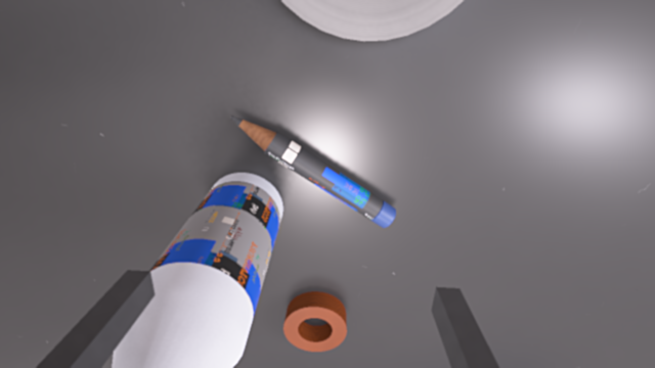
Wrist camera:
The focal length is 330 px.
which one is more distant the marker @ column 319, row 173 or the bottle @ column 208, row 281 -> The marker
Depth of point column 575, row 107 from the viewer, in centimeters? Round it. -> 23 centimeters
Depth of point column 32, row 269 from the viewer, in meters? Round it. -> 0.31 meters
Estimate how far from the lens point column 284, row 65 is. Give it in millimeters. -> 225 millimeters
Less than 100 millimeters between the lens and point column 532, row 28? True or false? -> False
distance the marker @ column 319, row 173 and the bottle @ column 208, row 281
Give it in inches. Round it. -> 4 inches
